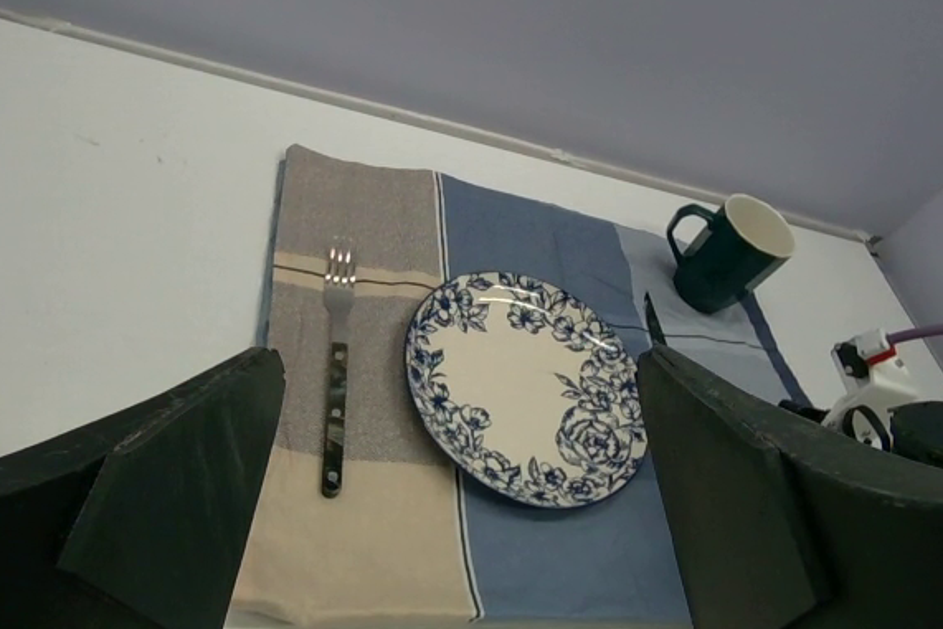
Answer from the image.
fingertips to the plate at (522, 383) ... 15.2 in
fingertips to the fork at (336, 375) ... 13.2 in
